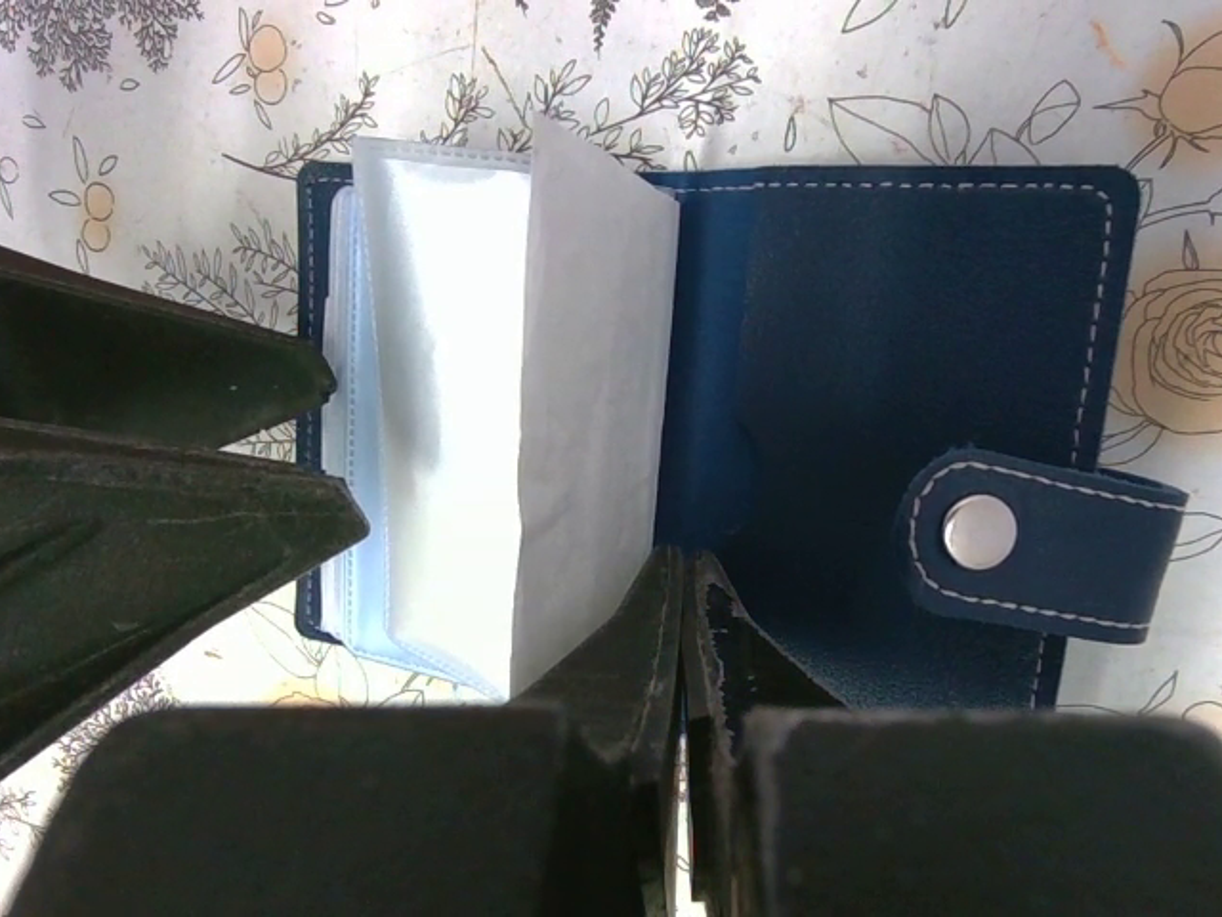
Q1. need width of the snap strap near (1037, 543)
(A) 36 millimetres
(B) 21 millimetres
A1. (B)

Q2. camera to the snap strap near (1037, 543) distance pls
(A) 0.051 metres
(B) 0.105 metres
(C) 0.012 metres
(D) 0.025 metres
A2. (B)

